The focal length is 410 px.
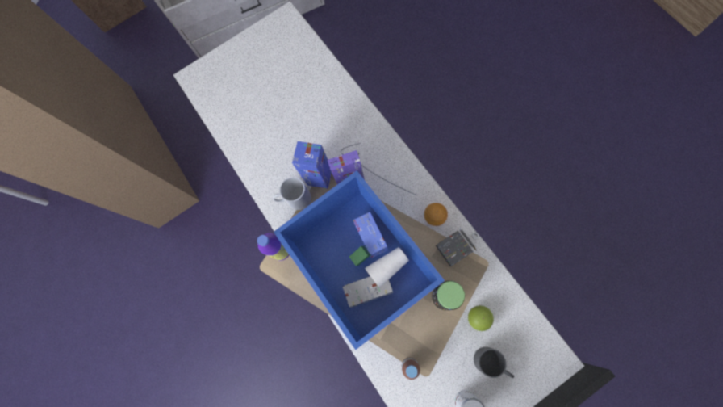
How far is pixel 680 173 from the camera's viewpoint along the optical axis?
6.314ft

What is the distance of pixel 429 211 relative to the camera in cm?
125.7

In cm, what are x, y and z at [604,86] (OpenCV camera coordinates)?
(123.9, -59.4, 207.0)

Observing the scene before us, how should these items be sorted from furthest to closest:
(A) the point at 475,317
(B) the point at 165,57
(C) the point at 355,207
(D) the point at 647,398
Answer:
(B) the point at 165,57, (D) the point at 647,398, (C) the point at 355,207, (A) the point at 475,317

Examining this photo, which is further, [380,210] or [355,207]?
[355,207]

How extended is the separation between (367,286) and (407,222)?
258mm

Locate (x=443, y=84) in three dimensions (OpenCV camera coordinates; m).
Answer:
(0.433, -0.629, 2.147)

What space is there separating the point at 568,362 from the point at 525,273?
2.363 feet

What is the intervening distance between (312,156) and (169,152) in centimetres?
131.2

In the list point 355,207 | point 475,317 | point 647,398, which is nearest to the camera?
point 475,317

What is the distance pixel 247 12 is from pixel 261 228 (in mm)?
1146

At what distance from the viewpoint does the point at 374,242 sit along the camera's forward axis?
4.022 feet

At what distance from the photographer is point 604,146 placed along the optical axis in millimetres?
1988

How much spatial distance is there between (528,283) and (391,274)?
989mm

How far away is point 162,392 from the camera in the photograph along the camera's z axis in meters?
1.85

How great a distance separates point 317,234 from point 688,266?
1.69 m

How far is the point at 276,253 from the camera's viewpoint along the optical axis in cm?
120.9

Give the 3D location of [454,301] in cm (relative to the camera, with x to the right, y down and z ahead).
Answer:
(25.2, 26.5, 109.7)

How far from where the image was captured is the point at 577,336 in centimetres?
177.6

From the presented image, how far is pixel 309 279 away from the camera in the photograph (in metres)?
1.12

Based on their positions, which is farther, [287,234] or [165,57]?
[165,57]

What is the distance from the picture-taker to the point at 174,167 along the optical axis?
80.76 inches
